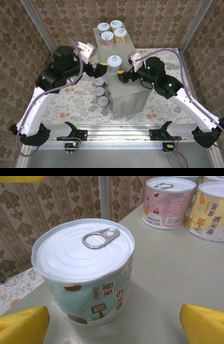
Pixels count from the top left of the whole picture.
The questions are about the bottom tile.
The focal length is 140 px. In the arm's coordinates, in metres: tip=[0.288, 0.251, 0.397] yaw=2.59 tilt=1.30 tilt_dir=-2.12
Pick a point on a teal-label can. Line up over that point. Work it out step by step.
Teal-label can: pixel (84, 274)
Going straight down, the gripper lands at: (115, 330)
Gap right in the image ≈ -0.018 m
Gap up in the image ≈ 0.010 m
Image right, in the arm's axes = (cos(yaw), sin(yaw)) = (cos(2.59), sin(2.59)) = (-0.852, 0.524)
Image up, in the arm's axes = (-sin(yaw), cos(yaw)) = (-0.524, -0.852)
Move = gap right · image right + gap up · image up = -0.018 · (-0.852, 0.524) + 0.010 · (-0.524, -0.852) = (0.010, -0.018) m
Goal = tip + move = (0.288, 0.251) + (0.010, -0.018) = (0.298, 0.233) m
Length of the move = √(0.010² + (-0.018)²) = 0.021 m
Lined up before the move (within 0.02 m)? 0.021 ≥ 0.02, so no
